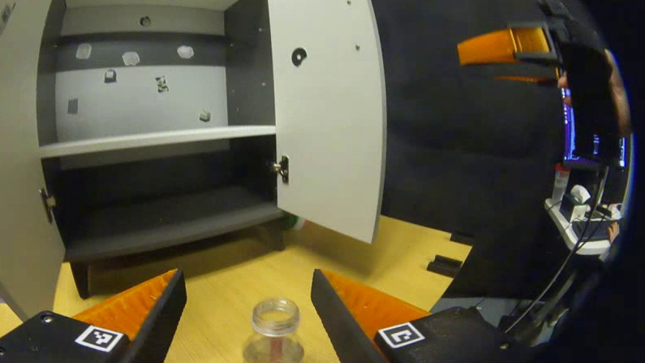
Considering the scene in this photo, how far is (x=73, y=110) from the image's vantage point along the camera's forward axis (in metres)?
0.368

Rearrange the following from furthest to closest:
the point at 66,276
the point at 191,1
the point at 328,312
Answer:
the point at 191,1 → the point at 66,276 → the point at 328,312

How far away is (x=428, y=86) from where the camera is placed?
1244 millimetres

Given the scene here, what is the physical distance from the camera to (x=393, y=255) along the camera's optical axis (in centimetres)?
61.1

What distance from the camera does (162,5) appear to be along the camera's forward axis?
1.475 feet

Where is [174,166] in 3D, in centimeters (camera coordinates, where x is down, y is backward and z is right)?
(-4.3, -60.1, -38.6)

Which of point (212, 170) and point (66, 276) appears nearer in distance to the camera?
point (66, 276)

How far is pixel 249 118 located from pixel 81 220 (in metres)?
0.494

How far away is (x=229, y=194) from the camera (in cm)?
64.6

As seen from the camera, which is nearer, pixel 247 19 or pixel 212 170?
pixel 247 19

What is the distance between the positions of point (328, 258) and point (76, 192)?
2.103 feet

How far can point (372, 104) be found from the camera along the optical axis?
359 mm

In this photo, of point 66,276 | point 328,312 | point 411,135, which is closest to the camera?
point 328,312

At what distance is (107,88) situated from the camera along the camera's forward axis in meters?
0.420

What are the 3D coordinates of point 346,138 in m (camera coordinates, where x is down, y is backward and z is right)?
(-0.076, -0.406, 0.039)

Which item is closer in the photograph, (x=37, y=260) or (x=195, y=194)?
(x=37, y=260)

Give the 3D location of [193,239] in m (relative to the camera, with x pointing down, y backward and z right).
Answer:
(0.129, -0.434, -0.236)

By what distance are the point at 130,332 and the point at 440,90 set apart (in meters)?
1.481

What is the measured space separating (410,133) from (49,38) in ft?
4.622

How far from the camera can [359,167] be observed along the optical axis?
0.403 metres

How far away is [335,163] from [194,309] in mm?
383

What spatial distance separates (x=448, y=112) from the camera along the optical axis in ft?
4.088

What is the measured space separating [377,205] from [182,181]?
0.518m
